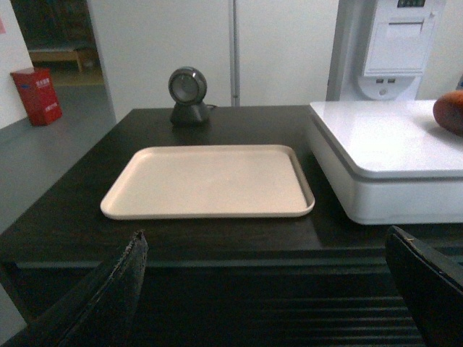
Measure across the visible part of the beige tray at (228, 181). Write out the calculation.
Actual size ≈ 30.4 cm
Edge pixels: (114, 183), (306, 180)
Apparent size = √((306 - 114)² + (183 - 180)²) = 192 px
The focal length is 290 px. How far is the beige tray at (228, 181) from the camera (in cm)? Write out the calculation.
Distance from the camera = focal length × actual size / apparent size = 290 × 30.4 / 192 = 45.9 cm
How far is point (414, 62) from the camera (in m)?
0.564
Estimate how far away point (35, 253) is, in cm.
35.2
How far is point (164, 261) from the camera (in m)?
0.349
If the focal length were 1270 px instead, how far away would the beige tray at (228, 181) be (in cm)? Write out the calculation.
Distance from the camera = focal length × actual size / apparent size = 1270 × 30.4 / 192 = 201.1 cm
